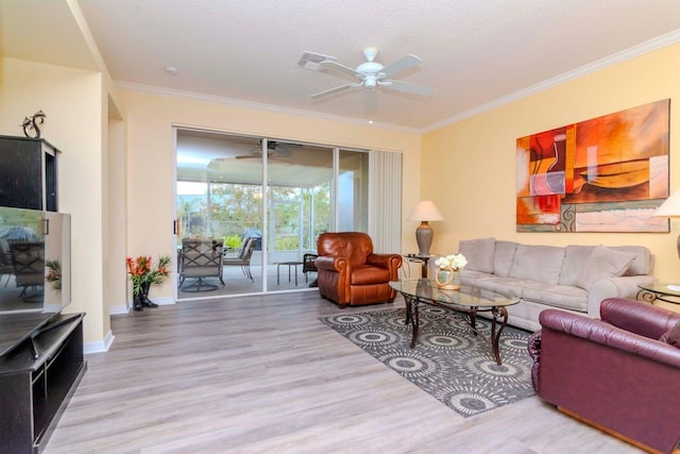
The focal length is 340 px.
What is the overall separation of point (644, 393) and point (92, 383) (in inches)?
127

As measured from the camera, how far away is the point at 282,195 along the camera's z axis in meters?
5.43

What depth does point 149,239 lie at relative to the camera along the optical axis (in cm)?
450

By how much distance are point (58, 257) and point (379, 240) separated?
4.48 m

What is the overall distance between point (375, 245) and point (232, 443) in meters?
4.50

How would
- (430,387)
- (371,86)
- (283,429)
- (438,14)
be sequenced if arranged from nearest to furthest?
(283,429), (430,387), (438,14), (371,86)

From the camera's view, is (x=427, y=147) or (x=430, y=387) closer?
(x=430, y=387)

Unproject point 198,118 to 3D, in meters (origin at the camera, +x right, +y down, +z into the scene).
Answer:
(-1.95, -1.49, 4.69)

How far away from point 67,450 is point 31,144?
1942mm

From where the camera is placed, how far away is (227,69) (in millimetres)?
3826

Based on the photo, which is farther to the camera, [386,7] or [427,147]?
[427,147]

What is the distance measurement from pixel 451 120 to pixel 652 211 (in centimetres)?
305

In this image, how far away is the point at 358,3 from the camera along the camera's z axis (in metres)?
2.63

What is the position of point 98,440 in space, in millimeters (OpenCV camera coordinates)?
(-1229, 1086, 1734)

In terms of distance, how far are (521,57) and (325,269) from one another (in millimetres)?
3337

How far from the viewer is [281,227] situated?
17.9 ft

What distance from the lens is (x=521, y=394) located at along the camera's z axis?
2217 mm

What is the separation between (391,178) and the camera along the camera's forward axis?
6070 mm

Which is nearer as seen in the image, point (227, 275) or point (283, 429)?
point (283, 429)

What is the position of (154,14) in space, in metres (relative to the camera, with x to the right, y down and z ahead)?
(-1.52, -1.74, 2.79)

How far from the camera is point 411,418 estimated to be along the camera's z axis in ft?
6.45

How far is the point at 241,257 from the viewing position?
17.2 feet

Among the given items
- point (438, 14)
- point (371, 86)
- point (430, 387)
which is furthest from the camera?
point (371, 86)
